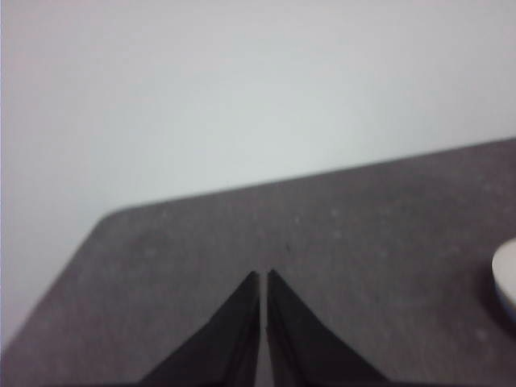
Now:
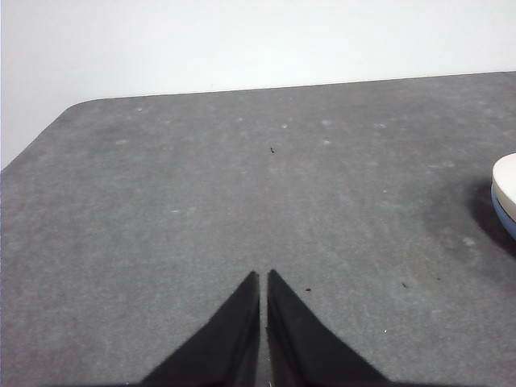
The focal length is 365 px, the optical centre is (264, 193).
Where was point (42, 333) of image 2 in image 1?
out of view
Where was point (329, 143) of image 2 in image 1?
[340, 235]
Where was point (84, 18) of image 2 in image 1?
[113, 143]
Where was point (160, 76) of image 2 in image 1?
[181, 182]
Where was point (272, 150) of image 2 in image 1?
[288, 248]
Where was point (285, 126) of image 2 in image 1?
[297, 220]
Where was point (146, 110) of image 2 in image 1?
[170, 216]
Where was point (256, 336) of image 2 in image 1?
on the gripper
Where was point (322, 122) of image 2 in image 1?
[331, 213]
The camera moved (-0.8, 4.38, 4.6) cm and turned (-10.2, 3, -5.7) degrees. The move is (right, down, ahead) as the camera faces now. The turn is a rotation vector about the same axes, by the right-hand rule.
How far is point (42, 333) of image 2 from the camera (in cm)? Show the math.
Same point in image 1: out of view, so can't triangulate
Estimated depth ≈ 25.3 cm
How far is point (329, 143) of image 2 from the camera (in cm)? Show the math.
Same point in image 1: (340, 235)
Lens distortion: small
With the camera's turn undone = (340, 235) rotated by (10.2, -3, 5.7) degrees = (319, 176)
Disparity in y = 176 − 143 = 33 px
Pixels from centre = 176 − 193 = -17 px
Depth = (focal length × move down − pixels from centre × move ahead) ÷ disparity = (365 × 4.38 − (-17) × 4.6) ÷ 33 = (1598.7 − (-78.2)) ÷ 33 = 1676.9 ÷ 33 = 50.8 cm
